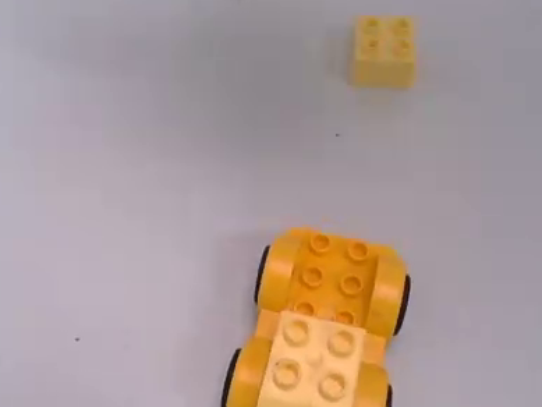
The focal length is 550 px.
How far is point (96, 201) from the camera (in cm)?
27.0
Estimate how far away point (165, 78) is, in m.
0.308
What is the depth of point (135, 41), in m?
0.323
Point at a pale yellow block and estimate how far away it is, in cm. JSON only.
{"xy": [305, 403], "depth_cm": 18.2}
